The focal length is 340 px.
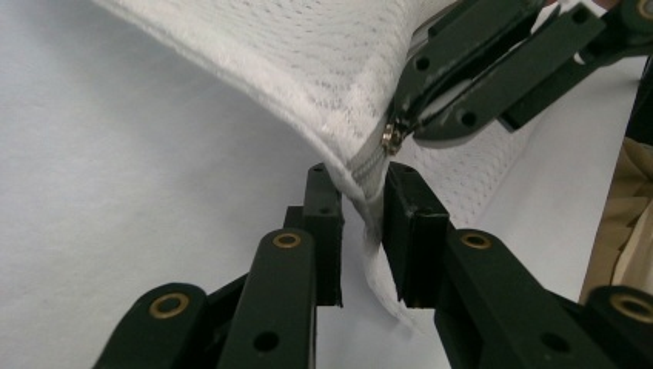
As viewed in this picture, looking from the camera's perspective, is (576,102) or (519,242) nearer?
(519,242)

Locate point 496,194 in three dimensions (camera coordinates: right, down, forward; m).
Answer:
(0.088, 0.005, 0.173)

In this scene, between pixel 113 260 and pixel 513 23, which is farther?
pixel 113 260

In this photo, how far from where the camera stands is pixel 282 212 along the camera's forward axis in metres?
0.123

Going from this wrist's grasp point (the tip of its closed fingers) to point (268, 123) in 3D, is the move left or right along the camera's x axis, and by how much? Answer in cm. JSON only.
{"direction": "left", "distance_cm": 3.2}

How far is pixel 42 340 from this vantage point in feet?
0.287

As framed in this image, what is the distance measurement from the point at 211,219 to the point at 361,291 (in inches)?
2.41

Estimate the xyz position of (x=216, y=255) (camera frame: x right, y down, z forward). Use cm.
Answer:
(-3.6, 2.4, 11.0)

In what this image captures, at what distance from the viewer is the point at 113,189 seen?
0.103 m

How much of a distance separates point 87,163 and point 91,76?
0.099ft

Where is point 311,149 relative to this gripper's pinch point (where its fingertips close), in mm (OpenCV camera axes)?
(-16, -16, 22)

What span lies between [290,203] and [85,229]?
6.4 cm

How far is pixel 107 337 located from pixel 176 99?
0.255ft

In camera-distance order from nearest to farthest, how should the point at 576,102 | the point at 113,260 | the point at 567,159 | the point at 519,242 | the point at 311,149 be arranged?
the point at 113,260 < the point at 311,149 < the point at 519,242 < the point at 567,159 < the point at 576,102

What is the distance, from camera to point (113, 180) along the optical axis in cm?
10.4

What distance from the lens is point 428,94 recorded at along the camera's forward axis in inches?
3.09

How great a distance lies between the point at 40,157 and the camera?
9.8cm

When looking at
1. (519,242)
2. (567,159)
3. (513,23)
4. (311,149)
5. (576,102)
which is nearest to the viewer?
(513,23)

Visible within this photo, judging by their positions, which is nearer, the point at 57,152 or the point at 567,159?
the point at 57,152

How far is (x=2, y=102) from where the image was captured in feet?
0.321

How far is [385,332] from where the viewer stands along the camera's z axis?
5.01 inches

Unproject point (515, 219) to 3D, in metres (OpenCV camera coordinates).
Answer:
(0.099, 0.018, 0.174)

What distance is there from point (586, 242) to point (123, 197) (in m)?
0.235

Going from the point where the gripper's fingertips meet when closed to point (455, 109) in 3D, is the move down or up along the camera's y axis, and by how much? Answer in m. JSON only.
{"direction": "up", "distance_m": 0.019}

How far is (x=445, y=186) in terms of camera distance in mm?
156

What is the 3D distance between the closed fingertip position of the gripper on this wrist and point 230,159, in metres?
0.047

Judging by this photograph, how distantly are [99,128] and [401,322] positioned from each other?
0.127m
